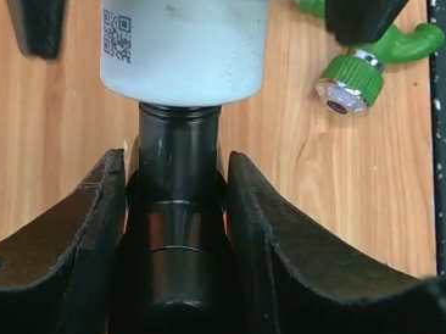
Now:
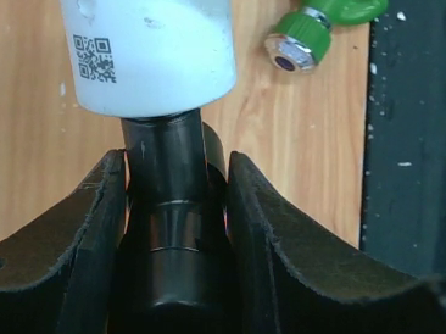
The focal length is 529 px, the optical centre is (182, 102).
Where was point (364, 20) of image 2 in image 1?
[423, 55]
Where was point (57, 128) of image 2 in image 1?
hidden
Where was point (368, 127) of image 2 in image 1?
[437, 166]
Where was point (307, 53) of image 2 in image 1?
[357, 95]
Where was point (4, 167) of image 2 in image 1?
hidden
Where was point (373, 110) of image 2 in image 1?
[441, 147]
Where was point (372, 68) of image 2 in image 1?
[435, 104]
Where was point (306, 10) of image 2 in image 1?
[355, 52]
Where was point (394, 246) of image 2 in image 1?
out of view
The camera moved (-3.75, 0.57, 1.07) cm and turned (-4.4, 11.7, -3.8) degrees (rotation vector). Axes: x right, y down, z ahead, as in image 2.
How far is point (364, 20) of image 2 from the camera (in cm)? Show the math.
In image 1: (423, 55)
Lens distortion: small
With the camera's turn undone = (423, 55) rotated by (4.4, -11.7, 3.8) degrees = (307, 30)
Disparity in x = 307 - 364 = -57 px
Pixels from centre = 307 - 182 = 125 px
Depth = (focal length * move right - pixels from centre * move ahead) / disparity = (529 * (-3.75) - 125 * 1.07) / (-57) = (-1983.75 - 133.75) / (-57) = -2117.5 / (-57) = 37.1 cm
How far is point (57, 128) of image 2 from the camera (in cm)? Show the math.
In image 1: hidden, so can't triangulate
Depth by eye ≈ 34.8 cm
